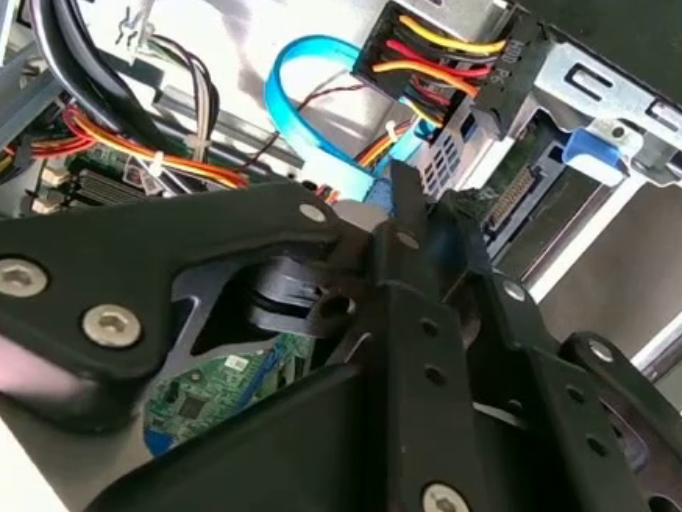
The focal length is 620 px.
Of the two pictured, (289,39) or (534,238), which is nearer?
(534,238)

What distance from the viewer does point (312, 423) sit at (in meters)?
0.077

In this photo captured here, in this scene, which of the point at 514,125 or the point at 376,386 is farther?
the point at 514,125

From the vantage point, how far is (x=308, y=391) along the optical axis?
8.2cm

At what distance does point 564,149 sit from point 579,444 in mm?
108

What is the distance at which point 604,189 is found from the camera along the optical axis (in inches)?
7.11

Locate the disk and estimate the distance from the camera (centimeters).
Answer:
(522, 199), 18.3 centimeters

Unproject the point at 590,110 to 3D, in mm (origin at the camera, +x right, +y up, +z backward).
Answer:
(62, 36, -150)

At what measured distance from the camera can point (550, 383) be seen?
0.092m

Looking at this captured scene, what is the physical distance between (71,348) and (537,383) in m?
0.065

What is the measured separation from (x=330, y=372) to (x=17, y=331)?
4.0cm

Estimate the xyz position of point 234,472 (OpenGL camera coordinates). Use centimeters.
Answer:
(-1.1, -2.3, -6.7)

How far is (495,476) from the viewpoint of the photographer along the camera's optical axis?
0.081 m

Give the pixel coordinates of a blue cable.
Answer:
(283, 117)

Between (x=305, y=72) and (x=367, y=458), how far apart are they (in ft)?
0.888

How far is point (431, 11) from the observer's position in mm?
138

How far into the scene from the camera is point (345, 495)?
0.230ft

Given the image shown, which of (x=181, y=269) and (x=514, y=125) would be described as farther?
(x=514, y=125)

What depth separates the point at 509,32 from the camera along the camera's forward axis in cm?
13.8
